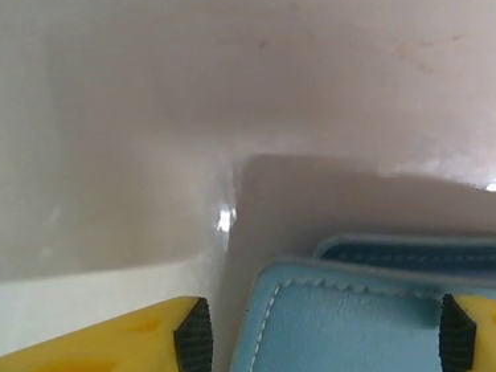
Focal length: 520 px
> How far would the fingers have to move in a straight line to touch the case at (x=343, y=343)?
0.5 centimetres in a straight line.
